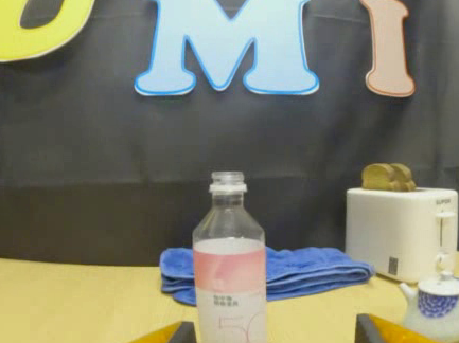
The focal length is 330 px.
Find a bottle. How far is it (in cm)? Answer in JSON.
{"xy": [227, 237], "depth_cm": 24.0}
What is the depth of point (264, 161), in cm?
58.3
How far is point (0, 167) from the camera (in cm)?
51.6
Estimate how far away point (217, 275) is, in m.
0.23
